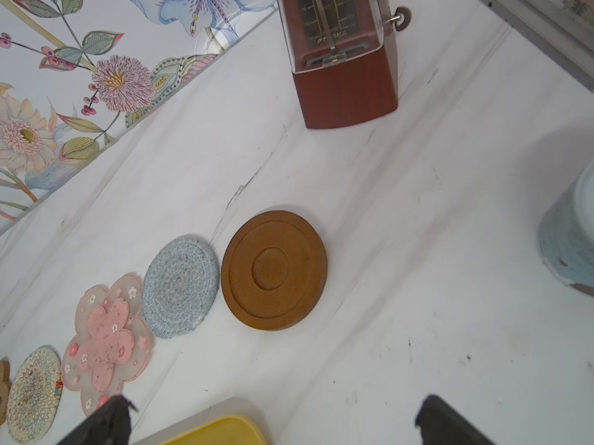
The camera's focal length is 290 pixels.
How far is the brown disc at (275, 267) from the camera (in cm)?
26.1
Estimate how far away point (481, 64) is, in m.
0.259
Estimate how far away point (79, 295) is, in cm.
40.9
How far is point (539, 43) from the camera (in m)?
0.246
